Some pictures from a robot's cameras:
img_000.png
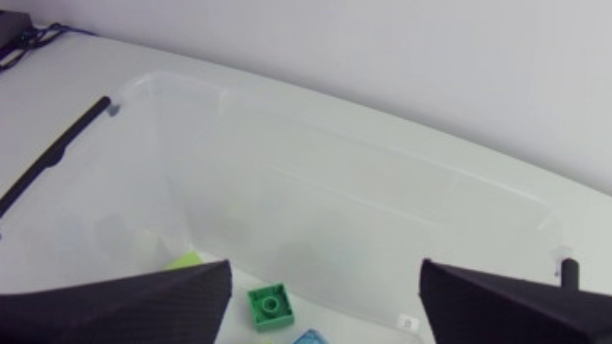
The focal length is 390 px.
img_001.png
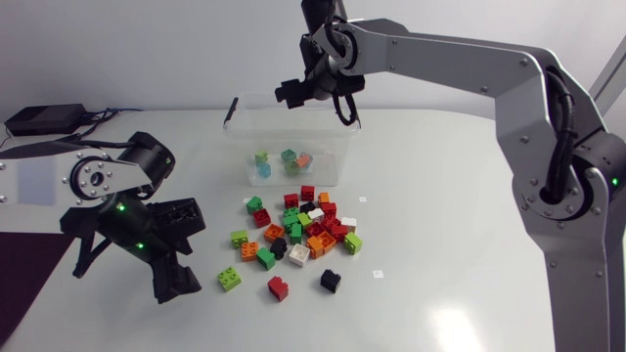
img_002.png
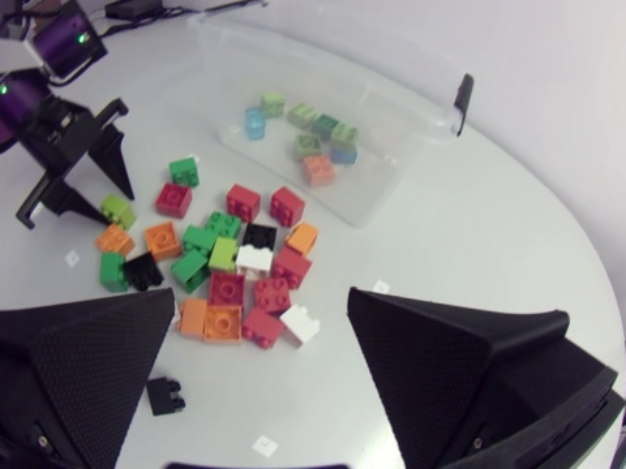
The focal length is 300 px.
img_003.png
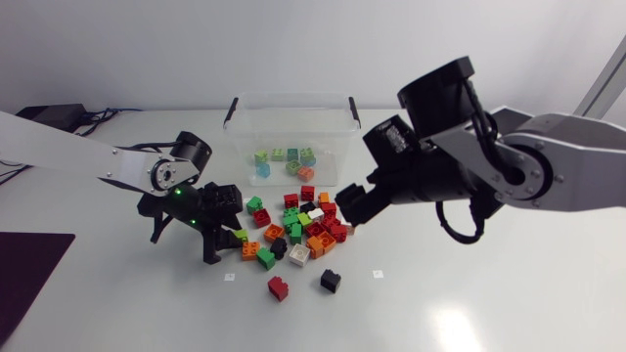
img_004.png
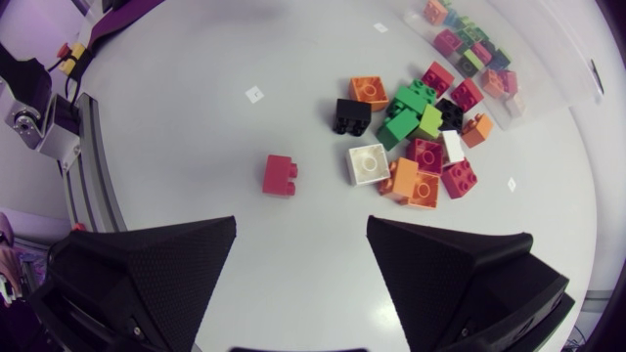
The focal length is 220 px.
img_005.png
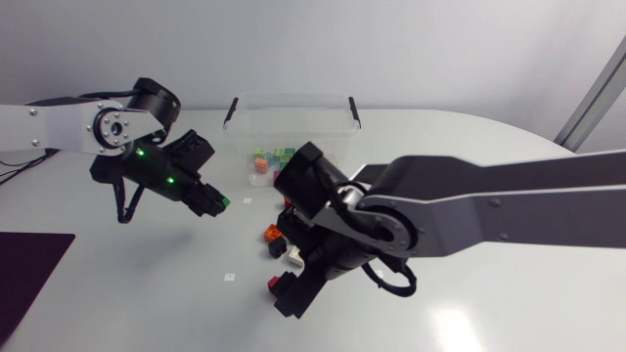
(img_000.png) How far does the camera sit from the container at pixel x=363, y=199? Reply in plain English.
Depth: 22.7 centimeters.
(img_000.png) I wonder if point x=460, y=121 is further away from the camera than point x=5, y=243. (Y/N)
Y
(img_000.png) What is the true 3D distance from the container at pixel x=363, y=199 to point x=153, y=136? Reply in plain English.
Close to 15.0 centimeters.
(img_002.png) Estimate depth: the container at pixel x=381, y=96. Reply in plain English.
It's about 19.1 centimeters away.
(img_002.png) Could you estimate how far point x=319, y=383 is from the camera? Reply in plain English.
I'd estimate 25.0 centimeters.
